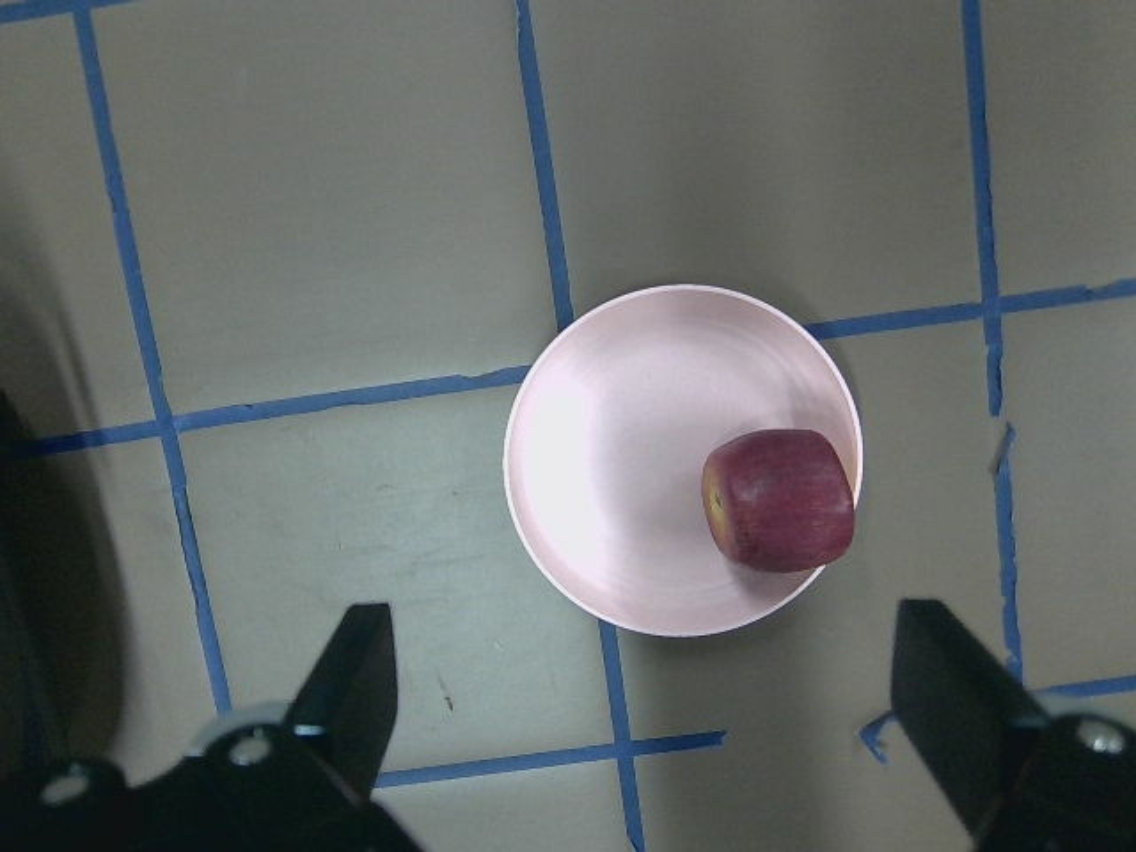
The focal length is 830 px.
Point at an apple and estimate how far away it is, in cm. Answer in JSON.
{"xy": [778, 501], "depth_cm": 40.8}
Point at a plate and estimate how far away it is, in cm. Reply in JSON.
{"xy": [604, 460], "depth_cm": 47.9}
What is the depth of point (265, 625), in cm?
50.0
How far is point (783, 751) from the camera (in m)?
0.509
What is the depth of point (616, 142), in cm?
45.8
